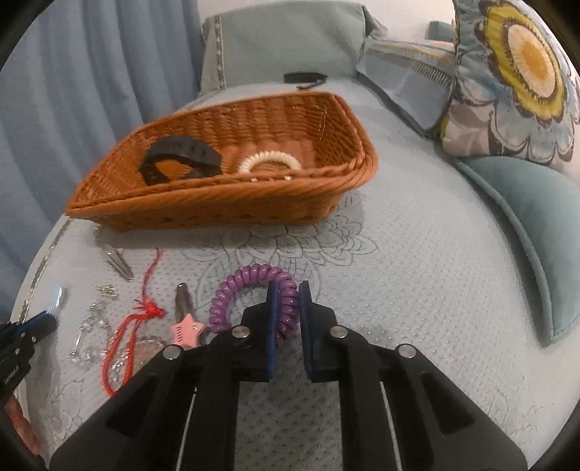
the point at column 251, row 228 → the black strap @ column 304, row 78 length: 33 inches
the black strap @ column 304, row 78-the pink star clip @ column 186, row 330 closer to camera: The pink star clip
depth to the point at column 423, row 182: 8 inches
distance the pink star clip @ column 186, row 330 to the point at column 232, row 159: 7 inches
the point at column 233, row 282 distance to camera: 5 inches
3D distance between the point at column 281, row 286 and the point at column 236, row 222: 3 inches
